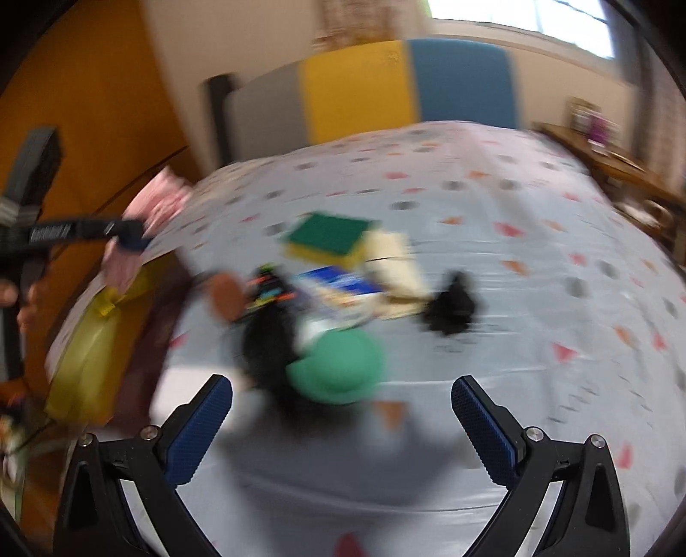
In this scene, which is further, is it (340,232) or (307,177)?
(307,177)

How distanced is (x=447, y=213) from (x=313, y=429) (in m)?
0.323

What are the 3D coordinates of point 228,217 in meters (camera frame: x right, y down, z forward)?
(-0.229, -0.165, 0.486)

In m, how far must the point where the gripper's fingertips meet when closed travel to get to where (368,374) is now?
0.067

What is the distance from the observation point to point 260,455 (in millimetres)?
174

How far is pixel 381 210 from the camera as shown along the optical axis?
38.0cm

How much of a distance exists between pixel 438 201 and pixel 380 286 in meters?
0.216

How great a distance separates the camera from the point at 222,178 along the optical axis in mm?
738

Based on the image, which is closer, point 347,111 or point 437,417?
point 437,417

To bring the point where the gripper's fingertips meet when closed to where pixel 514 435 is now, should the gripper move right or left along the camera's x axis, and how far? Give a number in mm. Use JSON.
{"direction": "right", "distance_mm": 54}

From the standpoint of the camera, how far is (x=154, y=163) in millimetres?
998

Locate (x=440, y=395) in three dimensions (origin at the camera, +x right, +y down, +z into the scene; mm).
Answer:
(77, 75, 185)

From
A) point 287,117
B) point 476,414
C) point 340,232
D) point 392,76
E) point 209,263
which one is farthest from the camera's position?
point 287,117

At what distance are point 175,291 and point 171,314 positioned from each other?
0.118ft

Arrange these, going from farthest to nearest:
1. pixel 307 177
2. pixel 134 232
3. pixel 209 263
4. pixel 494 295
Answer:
pixel 307 177, pixel 209 263, pixel 494 295, pixel 134 232

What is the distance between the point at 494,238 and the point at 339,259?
197 mm

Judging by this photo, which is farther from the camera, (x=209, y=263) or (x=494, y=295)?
(x=209, y=263)

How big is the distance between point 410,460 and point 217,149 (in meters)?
1.386

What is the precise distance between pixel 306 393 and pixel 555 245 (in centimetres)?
32.3

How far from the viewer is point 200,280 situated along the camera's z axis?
0.356 m

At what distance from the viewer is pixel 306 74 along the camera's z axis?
0.688 metres

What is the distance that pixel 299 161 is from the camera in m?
0.608

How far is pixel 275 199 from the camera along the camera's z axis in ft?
1.675

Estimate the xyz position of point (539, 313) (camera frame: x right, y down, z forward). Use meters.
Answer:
(0.194, 0.015, 0.205)

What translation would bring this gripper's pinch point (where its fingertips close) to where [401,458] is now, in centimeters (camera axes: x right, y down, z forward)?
(4.2, 7.6, 2.9)

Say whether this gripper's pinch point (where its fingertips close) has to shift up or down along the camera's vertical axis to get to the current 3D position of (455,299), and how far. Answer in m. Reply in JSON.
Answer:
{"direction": "up", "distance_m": 0.036}

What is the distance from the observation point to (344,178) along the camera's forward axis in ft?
1.677
